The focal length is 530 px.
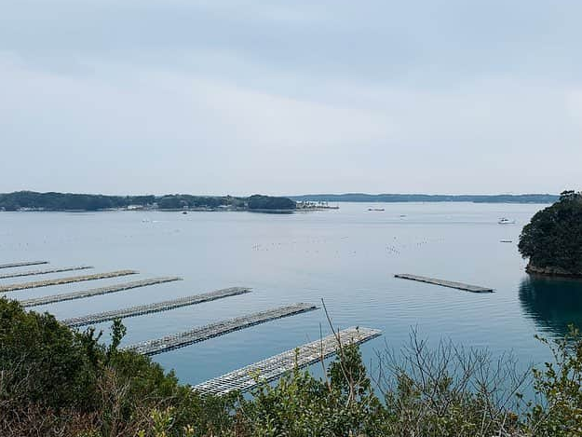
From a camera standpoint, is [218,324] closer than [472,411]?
No

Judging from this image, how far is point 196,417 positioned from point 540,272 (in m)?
58.4

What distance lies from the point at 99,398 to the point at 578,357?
429 inches

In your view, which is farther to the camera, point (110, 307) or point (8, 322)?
point (110, 307)

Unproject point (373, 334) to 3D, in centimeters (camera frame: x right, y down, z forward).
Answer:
(546, 765, 3553)

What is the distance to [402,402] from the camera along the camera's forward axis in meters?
9.15

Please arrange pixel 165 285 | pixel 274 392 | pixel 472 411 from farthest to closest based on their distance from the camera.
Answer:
pixel 165 285
pixel 472 411
pixel 274 392

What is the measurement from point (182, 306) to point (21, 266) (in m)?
32.5

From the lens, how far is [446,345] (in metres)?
31.9

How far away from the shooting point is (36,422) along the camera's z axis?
10546 millimetres

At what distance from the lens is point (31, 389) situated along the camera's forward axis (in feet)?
41.2

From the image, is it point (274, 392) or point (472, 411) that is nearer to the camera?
point (274, 392)

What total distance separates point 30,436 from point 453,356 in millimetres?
21525

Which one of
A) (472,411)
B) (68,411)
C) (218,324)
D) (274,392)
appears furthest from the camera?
(218,324)

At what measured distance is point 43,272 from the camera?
207 ft

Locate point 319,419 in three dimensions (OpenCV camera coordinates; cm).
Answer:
(32, 223, 604)

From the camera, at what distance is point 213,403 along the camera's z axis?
673 inches

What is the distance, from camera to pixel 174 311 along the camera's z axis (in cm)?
4492

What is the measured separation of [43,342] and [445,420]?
1104cm

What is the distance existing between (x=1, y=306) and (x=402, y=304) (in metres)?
35.3

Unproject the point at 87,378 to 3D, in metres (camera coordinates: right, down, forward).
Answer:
(-5.27, 4.13, 13.87)

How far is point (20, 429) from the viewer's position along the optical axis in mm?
9044

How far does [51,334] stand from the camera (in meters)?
15.1
